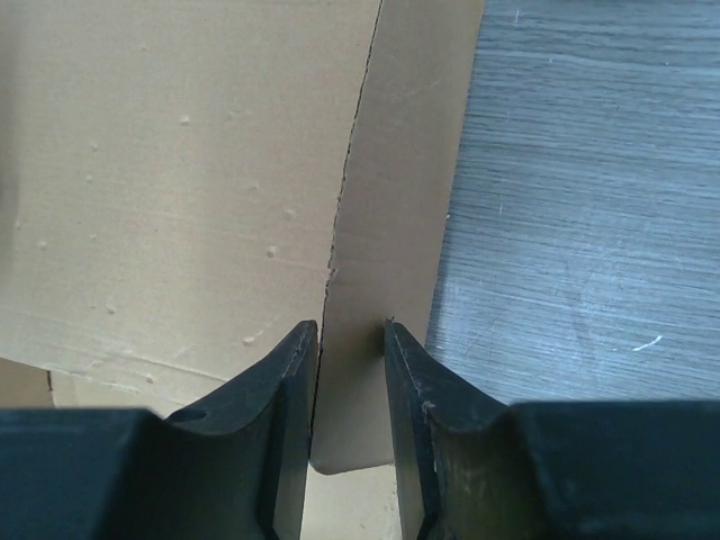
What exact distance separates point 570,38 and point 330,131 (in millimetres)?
96

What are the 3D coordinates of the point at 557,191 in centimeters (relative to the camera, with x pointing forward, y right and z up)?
(17.9, 8.3, 3.4)

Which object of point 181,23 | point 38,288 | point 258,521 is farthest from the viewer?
point 38,288

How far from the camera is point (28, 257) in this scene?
8.65 inches

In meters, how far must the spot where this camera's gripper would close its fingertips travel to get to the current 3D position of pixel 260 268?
0.058

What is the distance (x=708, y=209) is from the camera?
0.547 feet

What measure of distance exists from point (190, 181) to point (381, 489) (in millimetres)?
196

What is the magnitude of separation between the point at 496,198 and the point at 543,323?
0.199 ft

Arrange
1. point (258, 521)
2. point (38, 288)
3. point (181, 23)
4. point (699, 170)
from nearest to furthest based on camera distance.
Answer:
point (258, 521), point (699, 170), point (181, 23), point (38, 288)

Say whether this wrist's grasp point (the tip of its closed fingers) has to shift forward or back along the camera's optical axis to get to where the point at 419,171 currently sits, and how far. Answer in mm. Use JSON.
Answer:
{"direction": "forward", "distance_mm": 27}

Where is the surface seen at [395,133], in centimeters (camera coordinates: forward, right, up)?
(17.0, 1.6, 5.4)

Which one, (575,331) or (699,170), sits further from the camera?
(575,331)

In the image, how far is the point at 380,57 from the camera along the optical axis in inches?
6.69

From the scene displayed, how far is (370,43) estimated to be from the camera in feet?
0.561

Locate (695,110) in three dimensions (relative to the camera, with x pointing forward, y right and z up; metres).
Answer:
(0.158, 0.124, 0.059)

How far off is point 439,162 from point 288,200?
6.4 centimetres

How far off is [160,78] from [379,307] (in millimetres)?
142

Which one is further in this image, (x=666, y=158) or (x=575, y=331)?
(x=575, y=331)

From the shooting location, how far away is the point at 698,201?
0.167 m

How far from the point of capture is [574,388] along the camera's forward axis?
0.668ft

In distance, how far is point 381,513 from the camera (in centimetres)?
26.0

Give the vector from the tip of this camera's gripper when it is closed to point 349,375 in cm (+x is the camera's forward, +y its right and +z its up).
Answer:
(0.4, 0.1, -1.7)

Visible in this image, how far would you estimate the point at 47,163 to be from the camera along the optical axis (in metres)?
0.214

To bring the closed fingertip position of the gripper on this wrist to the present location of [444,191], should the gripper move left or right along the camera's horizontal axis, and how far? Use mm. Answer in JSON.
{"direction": "right", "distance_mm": 40}

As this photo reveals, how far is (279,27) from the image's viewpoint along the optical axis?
180mm

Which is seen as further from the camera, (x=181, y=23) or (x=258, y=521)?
(x=181, y=23)

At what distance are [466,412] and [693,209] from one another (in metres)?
0.154
